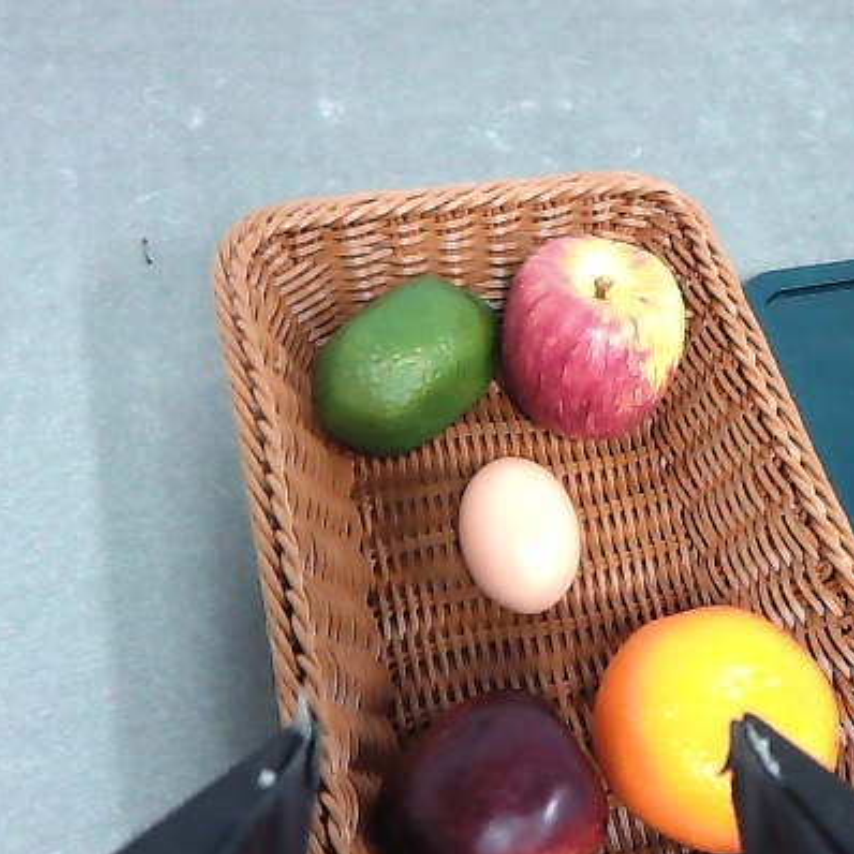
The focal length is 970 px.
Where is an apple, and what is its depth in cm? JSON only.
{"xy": [595, 305], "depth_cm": 35.2}
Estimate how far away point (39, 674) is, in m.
0.348
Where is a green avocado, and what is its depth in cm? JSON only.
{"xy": [408, 363], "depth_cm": 35.3}
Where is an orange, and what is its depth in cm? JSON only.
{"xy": [704, 666], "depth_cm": 30.4}
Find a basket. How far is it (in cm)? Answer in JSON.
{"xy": [709, 505], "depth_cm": 38.6}
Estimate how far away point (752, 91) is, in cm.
54.4
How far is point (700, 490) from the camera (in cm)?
38.9
